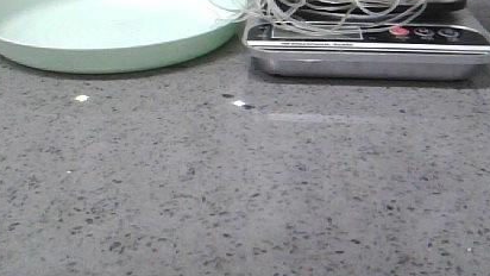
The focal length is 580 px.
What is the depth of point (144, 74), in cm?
34.8
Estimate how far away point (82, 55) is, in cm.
33.2
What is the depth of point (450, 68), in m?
0.326
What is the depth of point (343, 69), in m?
0.336
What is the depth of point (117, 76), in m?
0.345
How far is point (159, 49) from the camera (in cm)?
34.3
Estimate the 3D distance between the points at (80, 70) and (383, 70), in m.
0.175
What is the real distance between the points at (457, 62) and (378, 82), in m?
0.044
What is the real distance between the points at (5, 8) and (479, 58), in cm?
33.0
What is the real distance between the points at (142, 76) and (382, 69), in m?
0.141
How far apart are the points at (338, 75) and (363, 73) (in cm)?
1.4
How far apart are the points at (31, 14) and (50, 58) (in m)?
0.133
